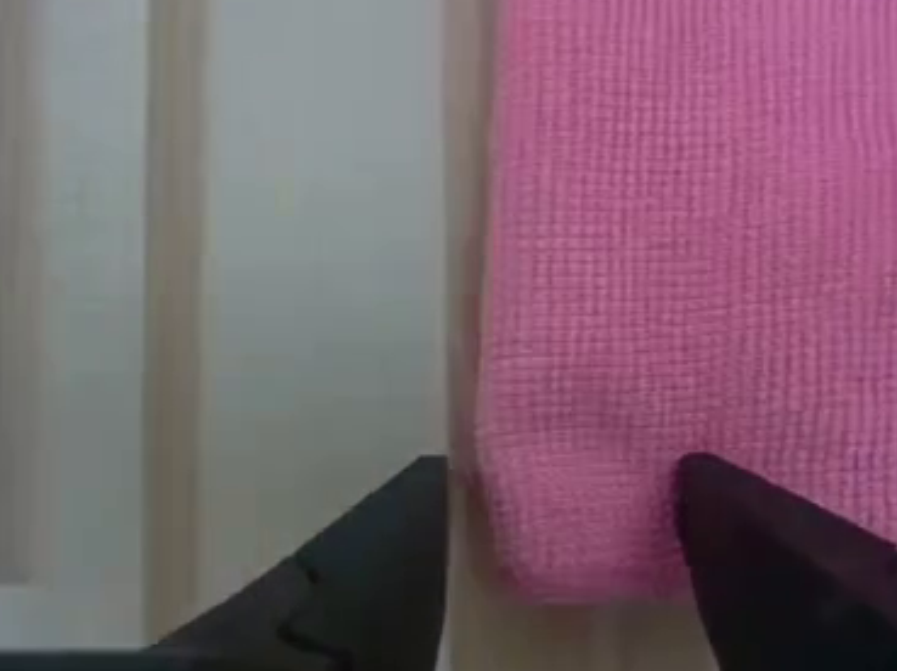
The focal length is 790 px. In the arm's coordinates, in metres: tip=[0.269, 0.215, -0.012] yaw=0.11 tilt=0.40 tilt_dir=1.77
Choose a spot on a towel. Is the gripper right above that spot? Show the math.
Towel: pixel (881, 205)
Where the gripper would land: (566, 480)
Offset right in the image ≈ 0.045 m
Offset up in the image ≈ 0.039 m
Image right, in the arm's axes = (cos(yaw), sin(yaw)) = (cos(0.11), sin(0.11)) = (0.994, 0.110)
Image up, in the arm's axes = (-sin(yaw), cos(yaw)) = (-0.110, 0.994)
Move = offset right × image right + offset up × image up = 0.045 × (0.994, 0.110) + 0.039 × (-0.110, 0.994) = (0.040, 0.044) m
New position = tip + move = (0.269, 0.215) + (0.040, 0.044) = (0.309, 0.259) m
Length of the move = √(0.040² + 0.044²) = 0.059 m
Lined up (within 0.02 m)? 0.059 ≥ 0.02, so no
